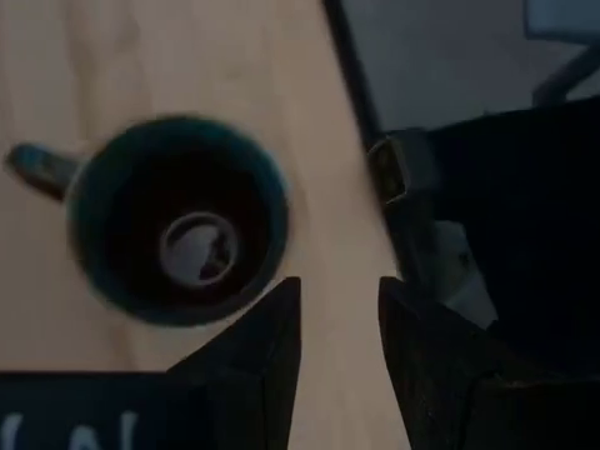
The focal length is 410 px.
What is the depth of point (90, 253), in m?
0.168
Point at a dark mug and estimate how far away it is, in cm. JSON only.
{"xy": [174, 198], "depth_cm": 24.2}
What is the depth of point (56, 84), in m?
0.291
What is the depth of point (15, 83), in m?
0.285
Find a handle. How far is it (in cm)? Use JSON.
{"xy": [46, 169], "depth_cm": 18.8}
